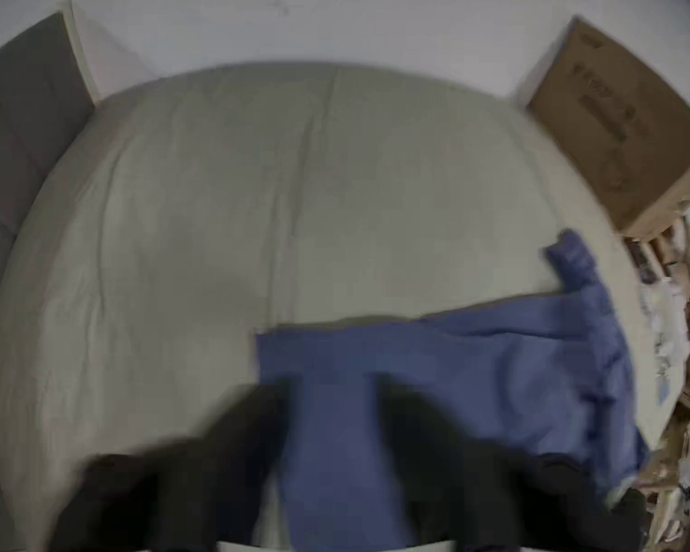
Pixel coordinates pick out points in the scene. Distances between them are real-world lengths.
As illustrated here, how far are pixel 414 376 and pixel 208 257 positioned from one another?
0.239 m

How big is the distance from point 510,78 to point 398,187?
828mm

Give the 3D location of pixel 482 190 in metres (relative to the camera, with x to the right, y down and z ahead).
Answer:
(0.218, -0.133, 0.358)

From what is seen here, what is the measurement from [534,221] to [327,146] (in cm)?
35.5

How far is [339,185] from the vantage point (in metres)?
0.314

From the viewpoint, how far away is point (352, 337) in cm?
23.0

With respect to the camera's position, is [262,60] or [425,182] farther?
[262,60]

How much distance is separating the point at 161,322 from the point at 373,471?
244 mm

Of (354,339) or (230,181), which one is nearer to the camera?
(354,339)

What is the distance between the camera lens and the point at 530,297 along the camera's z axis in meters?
0.288

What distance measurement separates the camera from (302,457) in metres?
0.183

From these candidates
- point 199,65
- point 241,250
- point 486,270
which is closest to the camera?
point 241,250

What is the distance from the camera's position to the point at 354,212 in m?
0.299

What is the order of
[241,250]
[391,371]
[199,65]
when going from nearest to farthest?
[391,371] < [241,250] < [199,65]

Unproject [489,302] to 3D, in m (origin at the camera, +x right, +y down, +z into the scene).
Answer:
(0.172, 0.032, 0.279)

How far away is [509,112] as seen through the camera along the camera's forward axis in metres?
0.542

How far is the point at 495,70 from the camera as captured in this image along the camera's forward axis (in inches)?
23.42

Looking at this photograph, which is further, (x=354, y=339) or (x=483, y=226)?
(x=483, y=226)

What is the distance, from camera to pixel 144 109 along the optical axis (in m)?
0.351

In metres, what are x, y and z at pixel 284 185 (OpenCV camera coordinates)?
(-0.074, -0.111, 0.302)

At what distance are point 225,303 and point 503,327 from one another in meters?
0.302

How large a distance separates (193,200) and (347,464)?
332 millimetres

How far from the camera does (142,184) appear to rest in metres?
0.276
